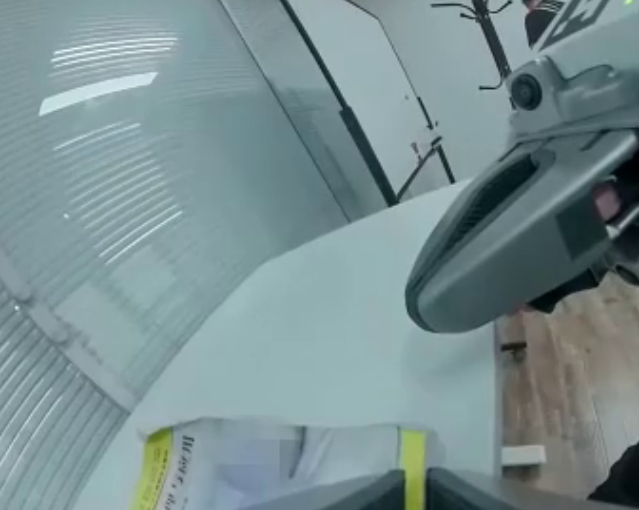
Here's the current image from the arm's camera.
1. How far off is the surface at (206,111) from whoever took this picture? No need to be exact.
roughly 0.89 metres
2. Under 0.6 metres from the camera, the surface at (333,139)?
no
